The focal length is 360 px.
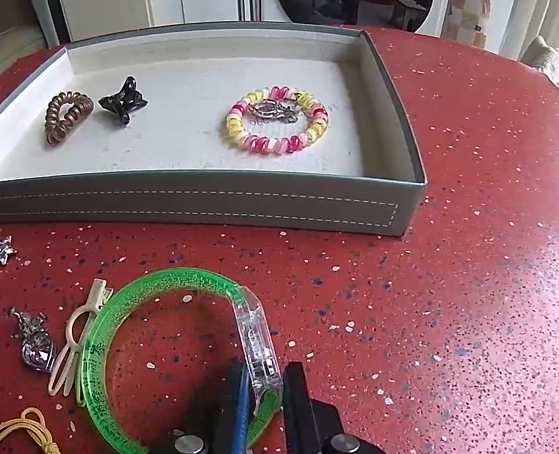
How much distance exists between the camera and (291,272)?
0.16 meters

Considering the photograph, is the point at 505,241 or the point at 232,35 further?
the point at 232,35

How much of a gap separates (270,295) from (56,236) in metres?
0.12

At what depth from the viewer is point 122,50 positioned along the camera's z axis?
0.30 m

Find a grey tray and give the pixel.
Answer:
(178, 209)

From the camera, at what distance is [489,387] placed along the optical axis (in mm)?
126

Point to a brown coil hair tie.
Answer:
(68, 115)

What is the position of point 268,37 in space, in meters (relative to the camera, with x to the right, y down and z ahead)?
(-0.008, -0.171, 0.295)

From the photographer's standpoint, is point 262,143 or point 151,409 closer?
point 151,409

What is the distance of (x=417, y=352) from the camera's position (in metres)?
0.14

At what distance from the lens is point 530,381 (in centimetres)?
12.6

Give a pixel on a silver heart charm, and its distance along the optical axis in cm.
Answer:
[37, 338], 12.9 cm

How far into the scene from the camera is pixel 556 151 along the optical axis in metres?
0.25

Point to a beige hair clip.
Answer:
[75, 338]

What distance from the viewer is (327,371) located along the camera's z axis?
132mm

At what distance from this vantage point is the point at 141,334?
140 millimetres

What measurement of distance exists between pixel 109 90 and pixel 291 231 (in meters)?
0.22

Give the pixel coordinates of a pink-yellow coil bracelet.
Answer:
[277,126]

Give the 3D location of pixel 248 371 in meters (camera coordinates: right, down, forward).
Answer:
(-0.010, 0.047, 0.110)

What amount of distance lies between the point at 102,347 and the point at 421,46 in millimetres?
431

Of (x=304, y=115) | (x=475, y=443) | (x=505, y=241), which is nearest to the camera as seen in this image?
(x=475, y=443)

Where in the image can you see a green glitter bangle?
[131, 353]

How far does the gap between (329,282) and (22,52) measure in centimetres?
107.7
